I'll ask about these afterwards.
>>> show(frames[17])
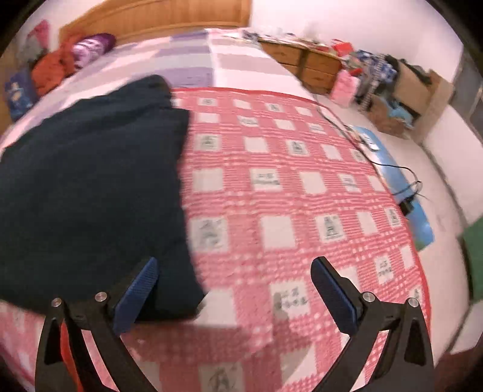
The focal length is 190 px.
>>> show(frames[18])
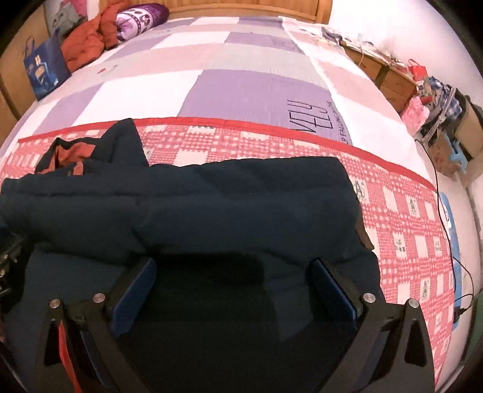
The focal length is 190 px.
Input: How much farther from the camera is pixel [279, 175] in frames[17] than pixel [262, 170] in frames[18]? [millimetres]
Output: 130
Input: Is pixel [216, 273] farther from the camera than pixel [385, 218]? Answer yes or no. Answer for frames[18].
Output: no
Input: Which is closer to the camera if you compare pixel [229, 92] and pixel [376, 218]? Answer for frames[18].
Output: pixel [376, 218]
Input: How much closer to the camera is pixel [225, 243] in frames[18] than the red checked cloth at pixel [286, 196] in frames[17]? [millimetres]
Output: 141
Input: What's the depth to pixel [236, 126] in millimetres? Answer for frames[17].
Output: 335
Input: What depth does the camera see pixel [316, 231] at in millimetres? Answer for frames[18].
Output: 119
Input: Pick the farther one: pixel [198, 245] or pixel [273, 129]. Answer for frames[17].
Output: pixel [273, 129]
